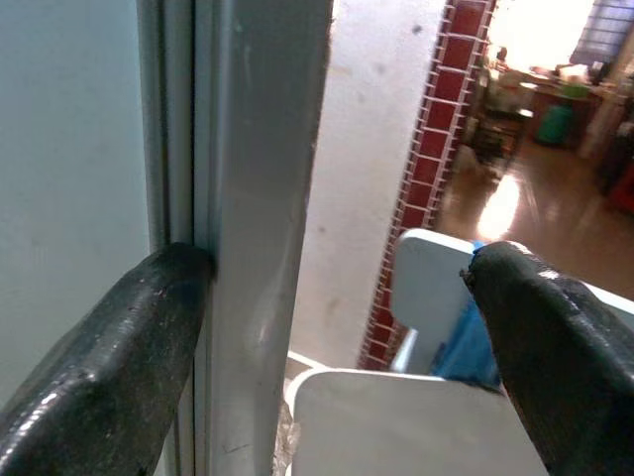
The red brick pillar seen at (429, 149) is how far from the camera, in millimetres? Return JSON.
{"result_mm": 700}
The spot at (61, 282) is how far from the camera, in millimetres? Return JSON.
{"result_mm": 110}
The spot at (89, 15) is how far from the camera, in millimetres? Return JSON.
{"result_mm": 79}
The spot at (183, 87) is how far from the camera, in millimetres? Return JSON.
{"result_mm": 77}
